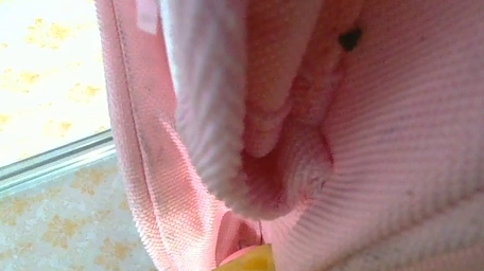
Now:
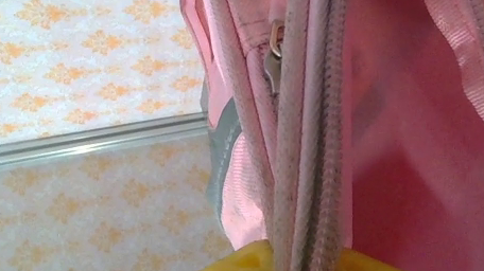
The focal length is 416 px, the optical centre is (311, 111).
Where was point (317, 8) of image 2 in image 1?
moved
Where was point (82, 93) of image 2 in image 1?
[48, 101]
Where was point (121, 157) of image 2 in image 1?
[114, 165]
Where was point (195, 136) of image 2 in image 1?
hidden
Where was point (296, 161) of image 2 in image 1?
moved
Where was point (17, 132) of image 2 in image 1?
out of view
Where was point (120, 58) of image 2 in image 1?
[76, 51]
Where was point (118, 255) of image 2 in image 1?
out of view
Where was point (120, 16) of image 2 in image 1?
out of view
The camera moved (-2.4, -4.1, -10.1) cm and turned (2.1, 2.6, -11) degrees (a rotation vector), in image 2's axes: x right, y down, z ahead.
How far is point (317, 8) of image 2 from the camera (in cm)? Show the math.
Same point in image 1: it moved, so can't triangulate
Depth by eye ≈ 7.6 cm
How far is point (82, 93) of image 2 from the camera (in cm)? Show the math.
Same point in image 1: (48, 101)
Lens distortion: small
Corrected for the turn = (48, 101) rotated by (-2.1, -2.6, 11) degrees = (27, 63)
Shift in x = 27 − 82 = -55 px
Pixels from centre = 27 − 311 = -284 px
Depth = (focal length × move right − pixels from centre × move ahead) / shift = (416 × (-2.4) − (-284) × (-10.1)) / (-55) = (-998.4 − 2868.4) / (-55) = -3866.8 / (-55) = 70.3 cm
